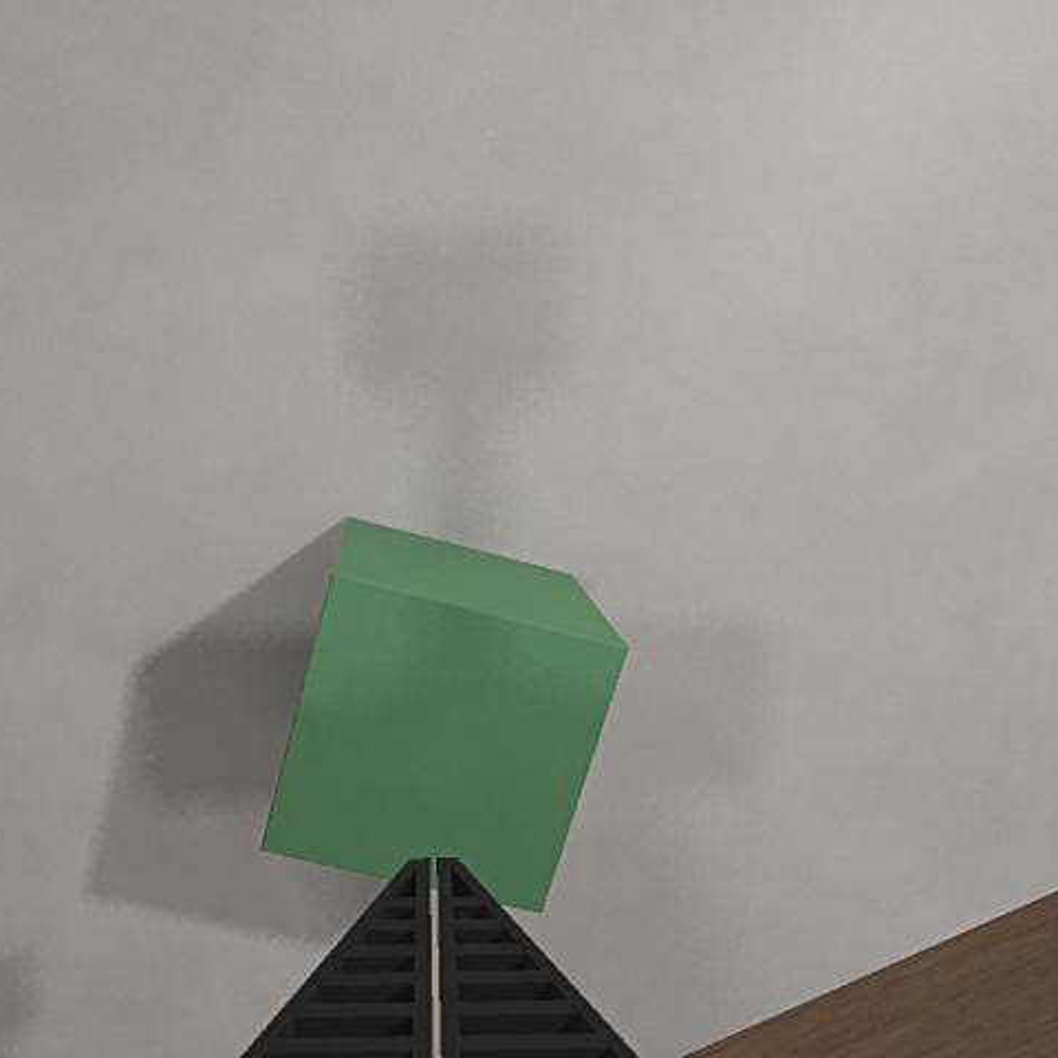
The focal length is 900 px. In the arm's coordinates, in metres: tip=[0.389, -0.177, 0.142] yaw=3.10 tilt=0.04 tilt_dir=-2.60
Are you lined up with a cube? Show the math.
Cube: pixel (444, 715)
Spot straight below the gripper: (423, 752)
Offset right in the picture ~ 0.005 m
Offset up in the picture ~ 0.008 m
Picture right, in the arm's axes = (cos(yaw), sin(yaw)) = (cos(3.10), sin(3.10)) = (-0.999, 0.042)
Picture up, in the arm's axes = (-sin(yaw), cos(yaw)) = (-0.042, -0.999)
Move = offset right * picture right + offset up * picture up = 0.005 * (-0.999, 0.042) + 0.008 * (-0.042, -0.999) = (-0.005, -0.008) m
Goal = tip + move = (0.389, -0.177) + (-0.005, -0.008) = (0.384, -0.185) m
Length of the move = sqrt((-0.005)**2 + (-0.008)**2) = 0.009 m
Lined up (within 0.02 m)? 0.009 < 0.02, so yes
